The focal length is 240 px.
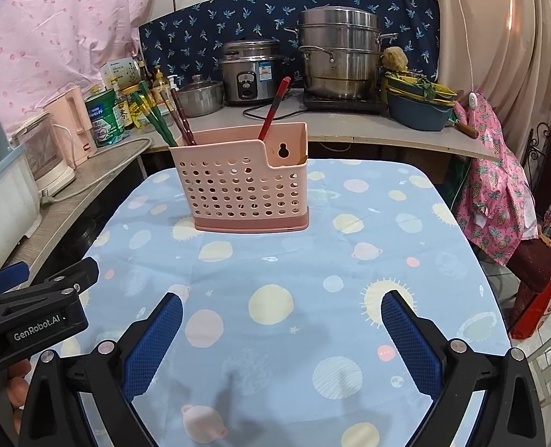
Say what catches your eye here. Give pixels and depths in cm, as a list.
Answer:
- rice cooker (249, 72): 74.4 cm
- green chopsticks (154, 118): 26.6 cm

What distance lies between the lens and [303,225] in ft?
1.208

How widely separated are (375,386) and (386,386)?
0.46 inches

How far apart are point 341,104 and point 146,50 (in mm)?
1051

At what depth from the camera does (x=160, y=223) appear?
413 mm

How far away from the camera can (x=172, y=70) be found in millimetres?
1018

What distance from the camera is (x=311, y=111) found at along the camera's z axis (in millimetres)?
747

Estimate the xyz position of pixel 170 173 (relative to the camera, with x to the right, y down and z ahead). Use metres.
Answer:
(-0.263, -0.127, 0.569)

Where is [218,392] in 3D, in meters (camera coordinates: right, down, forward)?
(-0.058, 0.167, 0.197)

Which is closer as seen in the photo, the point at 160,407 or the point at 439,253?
the point at 160,407

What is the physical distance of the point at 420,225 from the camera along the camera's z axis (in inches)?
13.61

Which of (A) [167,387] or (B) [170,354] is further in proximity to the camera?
(B) [170,354]

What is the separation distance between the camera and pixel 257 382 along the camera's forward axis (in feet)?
0.672

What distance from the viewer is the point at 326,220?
1.238 ft

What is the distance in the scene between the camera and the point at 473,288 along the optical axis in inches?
9.58

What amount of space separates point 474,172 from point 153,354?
93.8 cm

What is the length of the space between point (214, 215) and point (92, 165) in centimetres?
49.6
